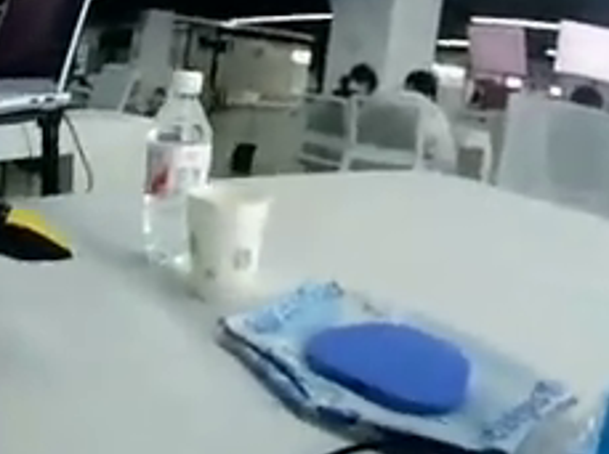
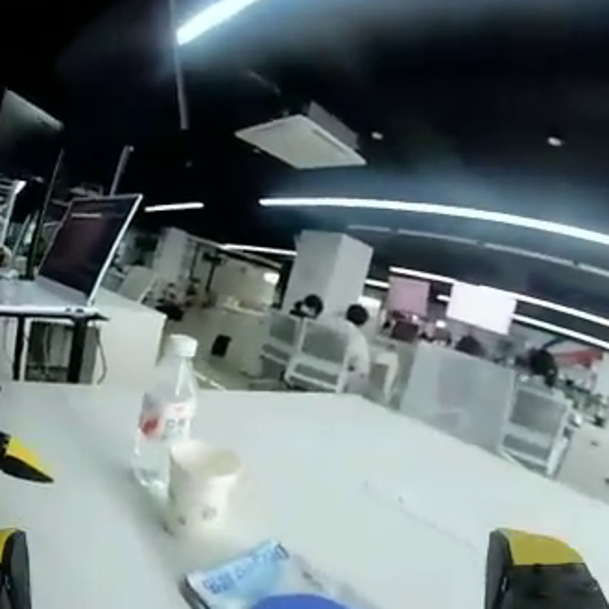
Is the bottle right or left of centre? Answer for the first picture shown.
Left.
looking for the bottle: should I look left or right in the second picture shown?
Left.
